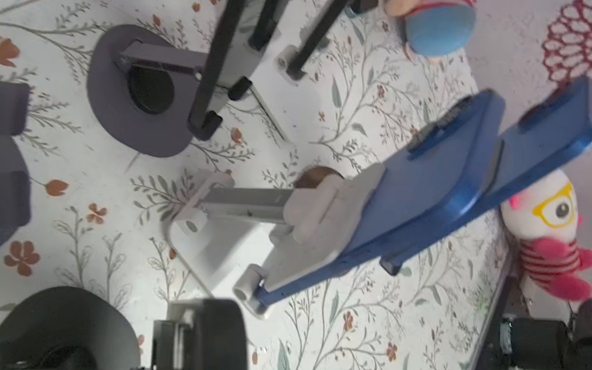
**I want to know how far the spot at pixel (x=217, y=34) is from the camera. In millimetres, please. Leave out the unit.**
165

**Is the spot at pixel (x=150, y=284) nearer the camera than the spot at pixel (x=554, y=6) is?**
Yes

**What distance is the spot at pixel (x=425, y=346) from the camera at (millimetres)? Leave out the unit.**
462

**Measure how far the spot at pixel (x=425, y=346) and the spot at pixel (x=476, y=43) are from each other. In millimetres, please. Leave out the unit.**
523

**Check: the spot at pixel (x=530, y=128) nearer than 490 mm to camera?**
Yes

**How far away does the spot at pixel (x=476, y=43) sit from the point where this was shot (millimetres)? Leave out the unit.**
767

